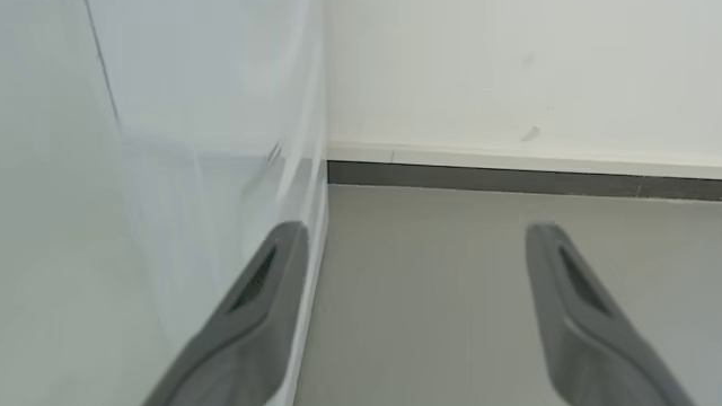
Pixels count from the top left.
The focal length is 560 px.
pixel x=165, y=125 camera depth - 8.9 in.
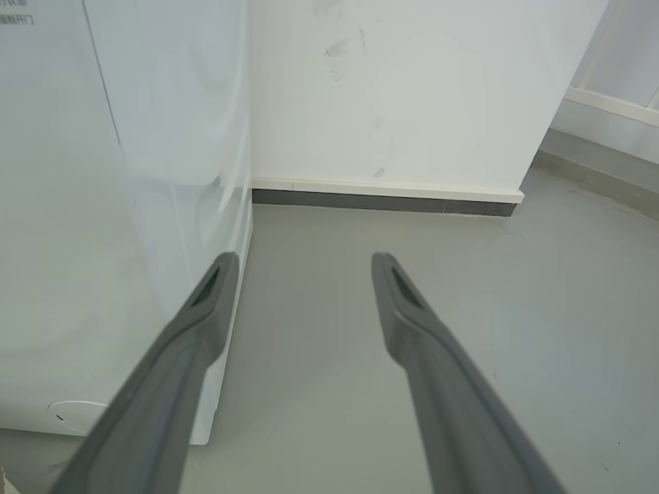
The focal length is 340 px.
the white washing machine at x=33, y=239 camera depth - 7.4 in.
